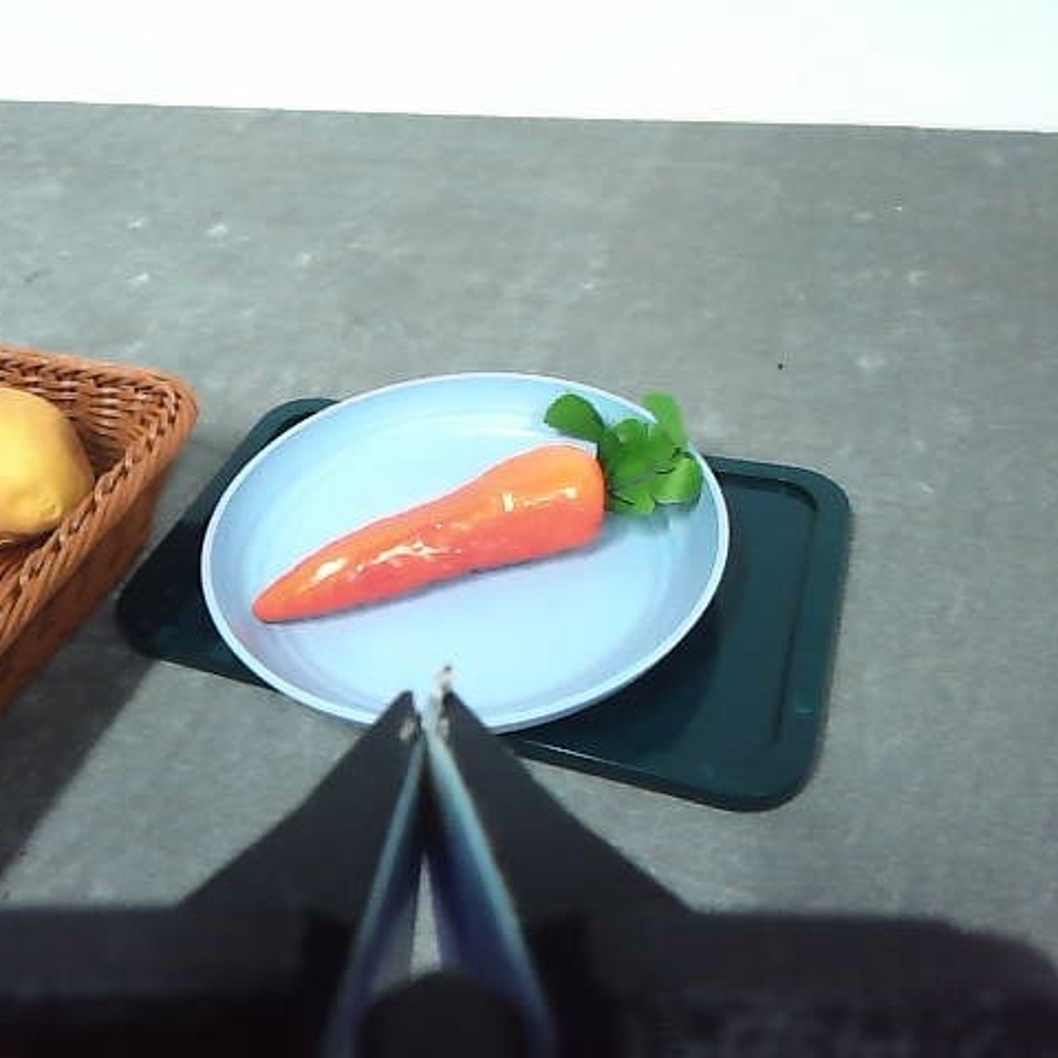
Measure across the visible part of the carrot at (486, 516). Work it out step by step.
Actual size ≈ 12.6 cm
Edge pixels: (280, 576), (604, 483)
Size in pixels = √((604 - 280)² + (576 - 483)²) = 337 px
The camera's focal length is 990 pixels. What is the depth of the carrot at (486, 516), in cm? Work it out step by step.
Depth = focal length × actual size / size in pixels = 990 × 12.6 / 337 = 37.0 cm
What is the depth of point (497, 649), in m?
0.36
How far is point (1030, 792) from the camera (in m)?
0.30
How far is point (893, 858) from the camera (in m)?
0.29
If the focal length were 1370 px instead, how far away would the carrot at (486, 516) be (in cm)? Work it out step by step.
Depth = focal length × actual size / size in pixels = 1370 × 12.6 / 337 = 51.2 cm
